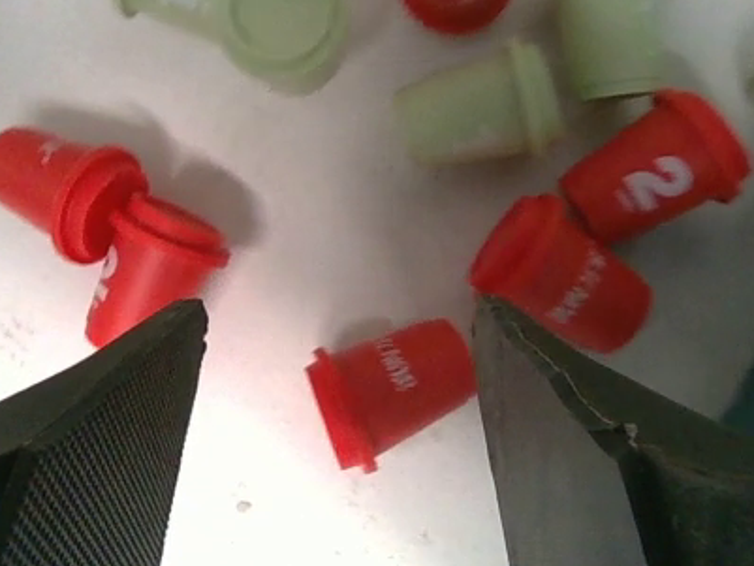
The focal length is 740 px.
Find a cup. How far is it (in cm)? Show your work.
Location: (674, 160)
Endpoints: (595, 234), (723, 121)
Apparent span = sqrt((723 - 595)**2 + (234 - 121)**2) = 171 px
Physical span ~ 4.4 cm
Depth = focal length * physical span / apparent span = 740 * 4.4 / 171 = 19.0 cm
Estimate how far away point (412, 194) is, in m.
0.23
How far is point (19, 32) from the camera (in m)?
0.25
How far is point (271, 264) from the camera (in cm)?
23.1
